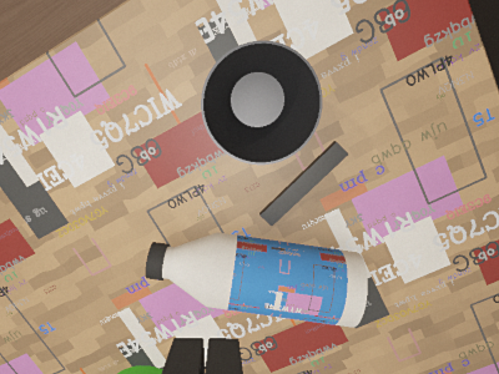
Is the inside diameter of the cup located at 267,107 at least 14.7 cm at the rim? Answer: No
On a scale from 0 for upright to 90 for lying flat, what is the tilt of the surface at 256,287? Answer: 78°
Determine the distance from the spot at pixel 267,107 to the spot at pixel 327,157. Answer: 6.3 cm
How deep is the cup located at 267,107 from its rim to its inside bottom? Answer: 7.9 cm
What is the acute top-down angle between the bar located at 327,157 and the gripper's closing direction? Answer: 47°
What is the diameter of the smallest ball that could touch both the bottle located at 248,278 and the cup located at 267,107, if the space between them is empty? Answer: 7.7 cm
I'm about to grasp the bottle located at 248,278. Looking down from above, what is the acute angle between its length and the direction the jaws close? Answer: 8°
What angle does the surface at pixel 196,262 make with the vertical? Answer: 45°
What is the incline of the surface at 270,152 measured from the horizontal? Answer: 84°
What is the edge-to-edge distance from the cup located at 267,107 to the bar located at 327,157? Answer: 4.4 cm
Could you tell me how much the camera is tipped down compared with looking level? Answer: 74°
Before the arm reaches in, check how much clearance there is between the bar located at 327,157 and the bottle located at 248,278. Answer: 1.2 cm
